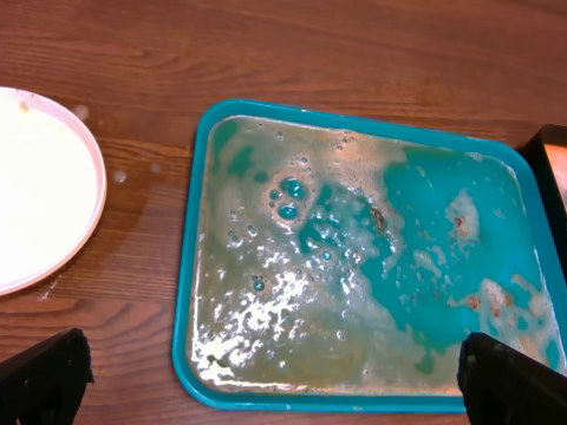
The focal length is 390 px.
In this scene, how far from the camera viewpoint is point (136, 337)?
313 mm

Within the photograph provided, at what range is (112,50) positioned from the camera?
0.421 m

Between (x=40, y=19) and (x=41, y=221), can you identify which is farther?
(x=40, y=19)

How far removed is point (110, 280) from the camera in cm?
32.5

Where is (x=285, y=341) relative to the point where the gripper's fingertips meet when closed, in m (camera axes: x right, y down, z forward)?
(0.005, 0.081, 0.245)

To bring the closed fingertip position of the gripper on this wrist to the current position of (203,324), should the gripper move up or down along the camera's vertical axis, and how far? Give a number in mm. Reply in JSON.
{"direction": "down", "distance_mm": 62}

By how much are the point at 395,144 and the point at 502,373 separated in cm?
40.6

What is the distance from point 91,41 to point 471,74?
503 mm

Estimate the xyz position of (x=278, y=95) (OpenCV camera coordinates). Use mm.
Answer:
(-7, -138, 452)

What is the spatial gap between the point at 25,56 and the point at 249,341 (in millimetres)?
371

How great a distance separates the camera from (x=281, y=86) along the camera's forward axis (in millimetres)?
459

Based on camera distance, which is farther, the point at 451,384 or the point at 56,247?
the point at 451,384

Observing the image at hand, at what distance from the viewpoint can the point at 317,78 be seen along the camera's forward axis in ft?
1.568

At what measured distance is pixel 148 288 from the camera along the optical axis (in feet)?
1.085

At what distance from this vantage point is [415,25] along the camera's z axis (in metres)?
0.568

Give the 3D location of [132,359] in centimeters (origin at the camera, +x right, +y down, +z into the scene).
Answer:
(-12.2, 11.9, 30.6)

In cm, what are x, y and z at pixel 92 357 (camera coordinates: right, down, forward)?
(-15.2, 11.5, 29.9)

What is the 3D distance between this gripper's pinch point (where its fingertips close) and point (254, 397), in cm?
24.9

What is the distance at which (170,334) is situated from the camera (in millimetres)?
321

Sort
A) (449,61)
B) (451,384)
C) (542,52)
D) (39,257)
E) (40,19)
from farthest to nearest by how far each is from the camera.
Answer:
1. (542,52)
2. (449,61)
3. (40,19)
4. (451,384)
5. (39,257)

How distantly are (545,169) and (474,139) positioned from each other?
0.088 metres

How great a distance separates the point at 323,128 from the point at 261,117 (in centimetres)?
7.2

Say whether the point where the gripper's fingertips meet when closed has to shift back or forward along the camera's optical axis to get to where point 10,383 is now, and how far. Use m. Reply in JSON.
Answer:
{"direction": "back", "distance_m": 0.029}

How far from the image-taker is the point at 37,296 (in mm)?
306

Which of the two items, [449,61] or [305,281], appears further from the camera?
[449,61]

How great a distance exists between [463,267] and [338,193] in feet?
0.516

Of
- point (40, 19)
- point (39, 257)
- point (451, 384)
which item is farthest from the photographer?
point (40, 19)
